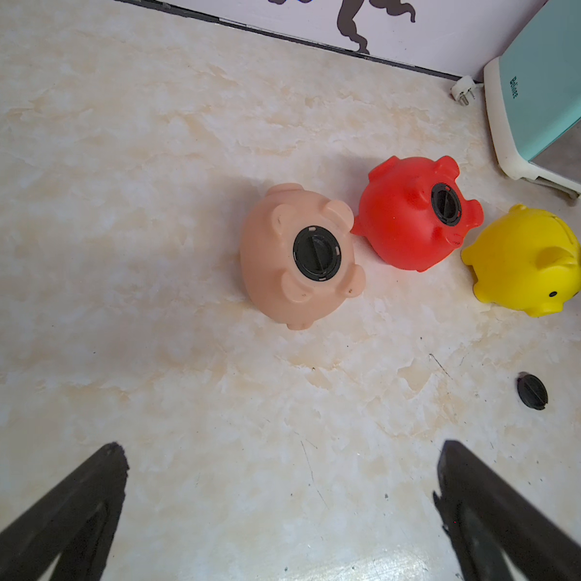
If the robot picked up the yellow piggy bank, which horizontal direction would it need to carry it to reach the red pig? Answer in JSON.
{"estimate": "left"}
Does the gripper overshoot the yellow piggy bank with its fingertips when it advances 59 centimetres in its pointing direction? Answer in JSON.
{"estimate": true}
